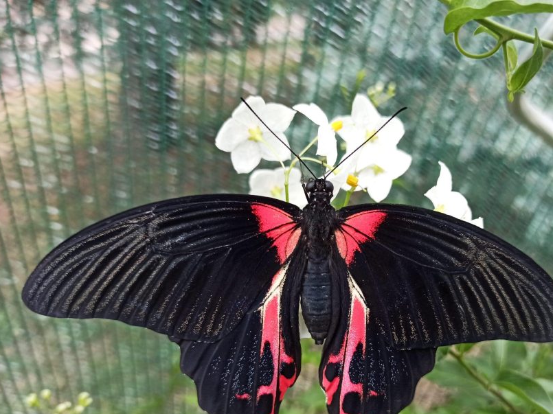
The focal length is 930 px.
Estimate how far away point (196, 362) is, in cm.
22.5
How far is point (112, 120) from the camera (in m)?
0.320
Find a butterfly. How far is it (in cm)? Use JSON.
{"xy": [290, 268], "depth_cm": 23.1}
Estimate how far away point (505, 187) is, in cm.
36.9
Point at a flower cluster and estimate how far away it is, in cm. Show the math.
Location: (328, 149)
Edges: (219, 130), (481, 219)
Size in the image = √((481 − 219)² + (219 − 130)²) = 277 px
Real size ≈ 6.7 cm
Depth = focal length × real size / size in the image = 930 × 6.7 / 277 = 22.5 cm
